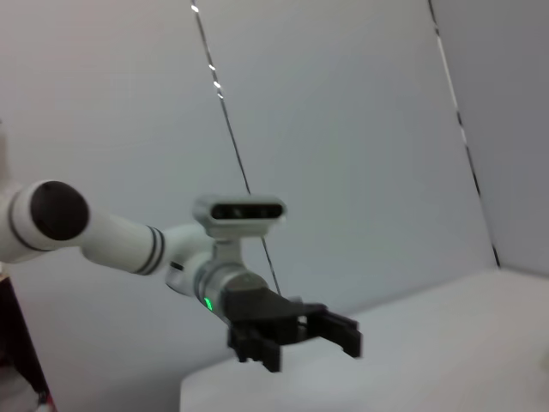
depth check: point [510, 68] vs point [66, 201], which is farther
Reply in plain English.

Comparing point [66, 201] and point [510, 68], the more distant object is point [510, 68].

How far off is point [312, 343] from whoever took this picture? Reply in plain English.

Relative to the camera, point [312, 343] sits at a depth of 33.6 in.

Nearer to camera: point [50, 81], or point [26, 215]? Reply in plain English.

Of the two, point [50, 81] and point [26, 215], the one nearest the camera is point [26, 215].

Give the depth of point [196, 312] relative to the camera. Reply in plain English.

Seen from the camera, point [196, 312] lies at a depth of 34.6 in.

Can you estimate how far point [248, 112] is from point [196, 312]? Reply in plain English.

Point [248, 112] lies at a distance from point [196, 312] of about 13.6 in.

Tell me the distance from the viewpoint to point [248, 112]. Reply in plain English.

The distance between the lens and point [248, 112] is 34.2 in.

